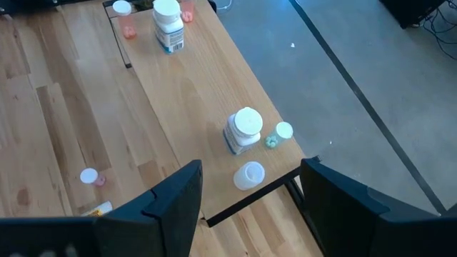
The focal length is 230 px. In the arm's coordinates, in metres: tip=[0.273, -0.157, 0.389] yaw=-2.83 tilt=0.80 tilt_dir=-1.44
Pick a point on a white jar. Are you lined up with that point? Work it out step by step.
White jar: pixel (245, 130)
Going straight down, the gripper lands at: (208, 210)
Offset right in the picture: about 0.037 m
Offset up in the picture: about 0.094 m
Picture right, in the arm's axes = (cos(yaw), sin(yaw)) = (cos(-2.83), sin(-2.83)) = (-0.952, -0.307)
Picture up, in the arm's axes = (-sin(yaw), cos(yaw)) = (0.307, -0.952)
Move = offset right * picture right + offset up * picture up = 0.037 * (-0.952, -0.307) + 0.094 * (0.307, -0.952) = (-0.006, -0.101) m
Goal = tip + move = (0.273, -0.157) + (-0.006, -0.101) = (0.267, -0.258) m
Length of the move = sqrt((-0.006)^2 + (-0.101)^2) = 0.101 m
Lined up (within 0.02 m)? 0.101 >= 0.02, so no
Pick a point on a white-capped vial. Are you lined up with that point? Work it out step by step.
White-capped vial: pixel (250, 175)
Going straight down, the gripper lands at: (208, 210)
Offset right in the picture: about 0.049 m
Offset up in the picture: about 0.040 m
Picture right, in the arm's axes = (cos(yaw), sin(yaw)) = (cos(-2.83), sin(-2.83)) = (-0.952, -0.307)
Picture up, in the arm's axes = (-sin(yaw), cos(yaw)) = (0.307, -0.952)
Move = offset right * picture right + offset up * picture up = 0.049 * (-0.952, -0.307) + 0.040 * (0.307, -0.952) = (-0.034, -0.053) m
Goal = tip + move = (0.273, -0.157) + (-0.034, -0.053) = (0.239, -0.210) m
Length of the move = sqrt((-0.034)^2 + (-0.053)^2) = 0.063 m
Lined up (within 0.02 m)? 0.063 >= 0.02, so no
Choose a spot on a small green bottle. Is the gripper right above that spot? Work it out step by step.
Small green bottle: pixel (280, 134)
Going straight down, the gripper lands at: (208, 210)
Offset right in the picture: about 0.095 m
Offset up in the picture: about 0.104 m
Picture right, in the arm's axes = (cos(yaw), sin(yaw)) = (cos(-2.83), sin(-2.83)) = (-0.952, -0.307)
Picture up, in the arm's axes = (-sin(yaw), cos(yaw)) = (0.307, -0.952)
Move = offset right * picture right + offset up * picture up = 0.095 * (-0.952, -0.307) + 0.104 * (0.307, -0.952) = (-0.059, -0.128) m
Goal = tip + move = (0.273, -0.157) + (-0.059, -0.128) = (0.214, -0.285) m
Length of the move = sqrt((-0.059)^2 + (-0.128)^2) = 0.141 m
Lined up (within 0.02 m)? 0.141 >= 0.02, so no
